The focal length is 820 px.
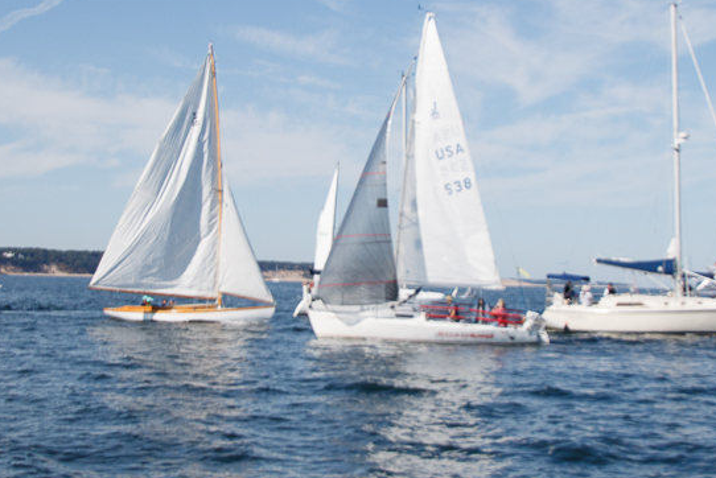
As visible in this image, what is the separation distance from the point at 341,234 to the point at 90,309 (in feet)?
113

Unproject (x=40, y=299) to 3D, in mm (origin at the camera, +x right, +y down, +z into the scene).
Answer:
(-28073, 5285, 77028)

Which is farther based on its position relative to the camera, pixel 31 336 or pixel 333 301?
pixel 31 336

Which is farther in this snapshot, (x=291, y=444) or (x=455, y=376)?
(x=455, y=376)

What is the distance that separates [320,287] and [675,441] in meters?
18.3

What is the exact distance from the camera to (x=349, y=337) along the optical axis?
1284 inches

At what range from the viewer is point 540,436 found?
1600 centimetres

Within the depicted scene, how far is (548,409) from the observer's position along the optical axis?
1903 cm

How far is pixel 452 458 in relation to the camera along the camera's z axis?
1427 cm

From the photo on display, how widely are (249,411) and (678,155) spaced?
93.9 ft

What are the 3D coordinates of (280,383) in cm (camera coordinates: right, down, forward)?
(-207, 403, 2351)

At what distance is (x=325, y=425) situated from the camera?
17.2m

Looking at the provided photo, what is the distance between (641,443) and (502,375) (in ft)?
32.1

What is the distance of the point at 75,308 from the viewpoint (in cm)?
6146

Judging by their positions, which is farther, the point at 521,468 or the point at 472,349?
the point at 472,349

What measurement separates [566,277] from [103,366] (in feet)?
89.7

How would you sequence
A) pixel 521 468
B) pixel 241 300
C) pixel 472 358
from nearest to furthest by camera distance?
pixel 521 468
pixel 472 358
pixel 241 300

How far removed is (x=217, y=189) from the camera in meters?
41.1

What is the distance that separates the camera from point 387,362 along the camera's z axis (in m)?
27.4

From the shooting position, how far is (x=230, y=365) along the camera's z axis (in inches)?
1091

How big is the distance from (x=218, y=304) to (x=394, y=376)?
18989mm

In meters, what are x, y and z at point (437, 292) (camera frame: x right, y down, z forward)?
(3.77, 2.46, 37.61)

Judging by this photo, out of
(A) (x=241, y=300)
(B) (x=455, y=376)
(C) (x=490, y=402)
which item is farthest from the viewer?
(A) (x=241, y=300)
